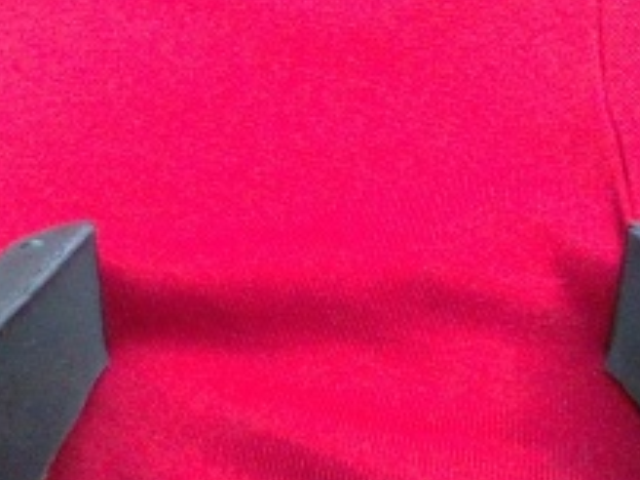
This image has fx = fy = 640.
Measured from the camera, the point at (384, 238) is 10 centimeters away.
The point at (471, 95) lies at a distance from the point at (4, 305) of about 9 centimeters.
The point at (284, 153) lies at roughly 11 centimeters from the camera.
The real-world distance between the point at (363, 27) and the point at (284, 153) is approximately 4 centimeters.
